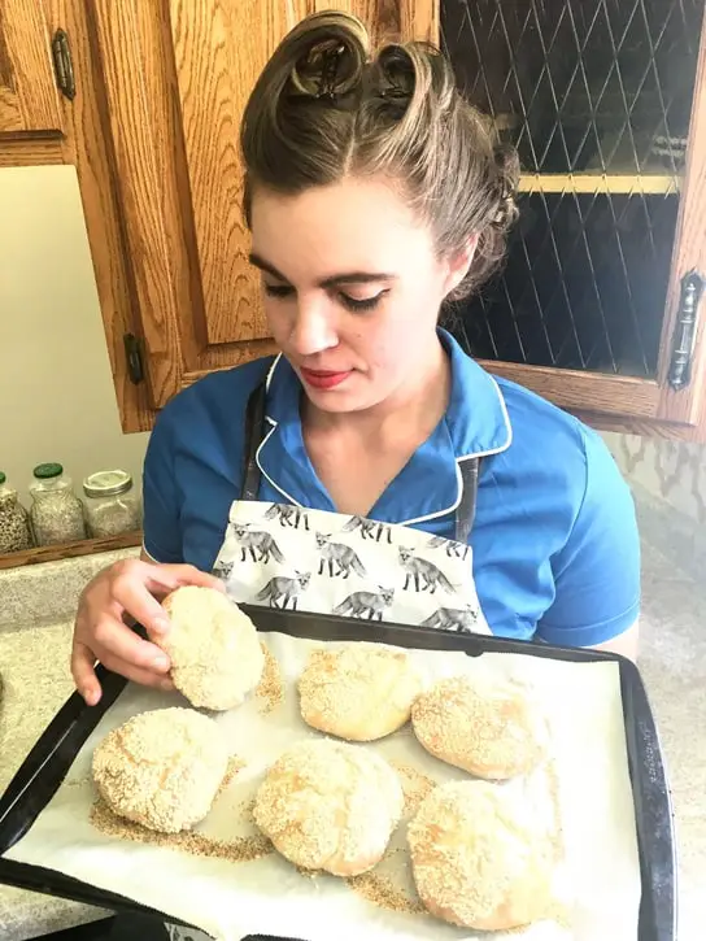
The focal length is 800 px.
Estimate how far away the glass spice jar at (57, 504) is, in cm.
147.8
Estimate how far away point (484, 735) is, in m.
0.721
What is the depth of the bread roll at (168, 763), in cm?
69.0
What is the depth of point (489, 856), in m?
0.621
